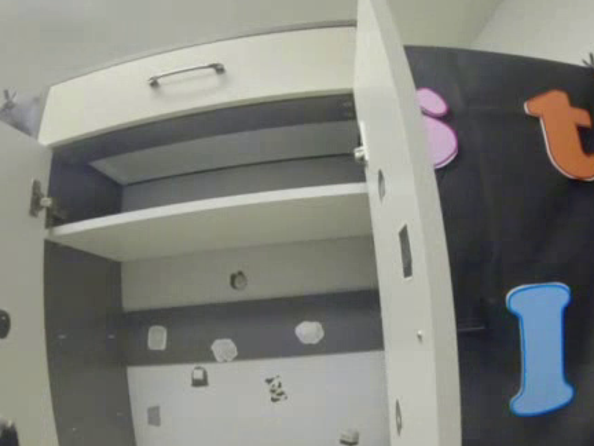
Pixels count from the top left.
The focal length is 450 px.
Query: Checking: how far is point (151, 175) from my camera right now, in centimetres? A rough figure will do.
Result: 86cm
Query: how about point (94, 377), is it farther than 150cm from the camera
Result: No
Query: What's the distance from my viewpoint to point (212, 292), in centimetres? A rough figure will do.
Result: 83cm
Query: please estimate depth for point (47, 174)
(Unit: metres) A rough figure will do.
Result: 0.60m
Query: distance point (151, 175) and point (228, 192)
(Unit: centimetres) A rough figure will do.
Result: 16cm
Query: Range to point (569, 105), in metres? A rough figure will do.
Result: 0.95m
